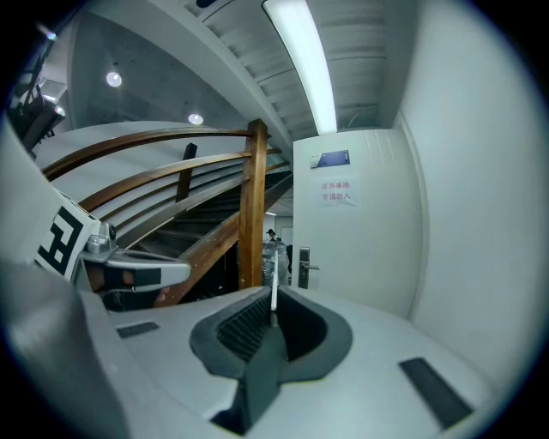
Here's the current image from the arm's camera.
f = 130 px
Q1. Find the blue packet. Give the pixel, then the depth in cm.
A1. no blue packet visible

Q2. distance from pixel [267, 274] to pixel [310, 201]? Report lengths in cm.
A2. 103.0 centimeters

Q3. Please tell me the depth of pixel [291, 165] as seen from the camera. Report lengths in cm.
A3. 200.7 centimeters

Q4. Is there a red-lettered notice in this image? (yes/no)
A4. yes

